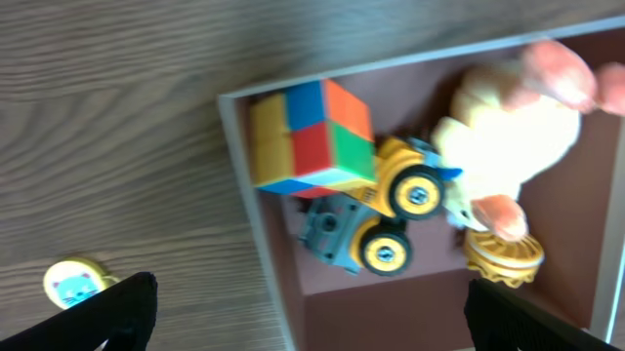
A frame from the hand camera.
distance camera to the spot at (331, 297) ... 280 mm
the spot at (331, 297)–the spot at (101, 72) distance ... 249 mm
the spot at (414, 174) distance from lens ... 178 mm
